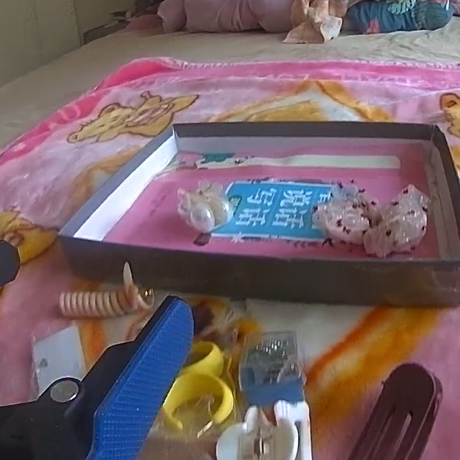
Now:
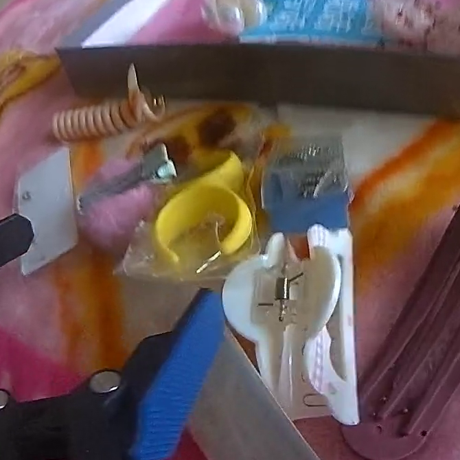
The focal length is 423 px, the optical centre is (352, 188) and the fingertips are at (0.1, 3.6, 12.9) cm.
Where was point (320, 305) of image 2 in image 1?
[286, 456]
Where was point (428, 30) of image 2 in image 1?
[365, 231]
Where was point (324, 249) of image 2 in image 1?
[286, 419]
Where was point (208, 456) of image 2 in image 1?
out of view
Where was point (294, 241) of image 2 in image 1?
[265, 411]
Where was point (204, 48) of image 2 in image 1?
[183, 253]
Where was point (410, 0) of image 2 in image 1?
[349, 205]
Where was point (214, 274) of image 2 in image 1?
[209, 438]
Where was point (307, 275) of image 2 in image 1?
[275, 437]
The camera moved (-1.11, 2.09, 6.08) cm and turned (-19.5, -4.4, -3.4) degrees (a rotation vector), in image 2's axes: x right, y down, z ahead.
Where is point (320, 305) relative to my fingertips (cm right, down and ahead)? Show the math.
Same point in image 1: (286, 456)
Lens distortion: too large to triangulate
Depth by eye ~ 11.7 cm
Right of the camera = (x - centre x) * depth / focal length = (320 - 352) * 11.7 / 423 = -0.9 cm
Down from the camera = (y - centre y) * depth / focal length = (305 - 188) * 11.7 / 423 = 3.2 cm
From the fingertips = (right, down, depth) - fingertips = (-0.9, 3.2, 11.7) - (0.1, 3.6, 12.9) = (-1.0, -0.4, -1.2) cm
Between the fingers? yes
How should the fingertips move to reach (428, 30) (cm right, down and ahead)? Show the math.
Same point in image 1: (365, 231)
Lens distortion: too large to triangulate
Depth by eye ~ 20.4 cm
Right of the camera ~ 3.9 cm
Down from the camera ~ -8.1 cm
From the fingertips = (right, down, depth) - fingertips = (3.9, -8.1, 20.4) - (0.1, 3.6, 12.9) = (3.8, -11.7, 7.5) cm
Between the fingers? no
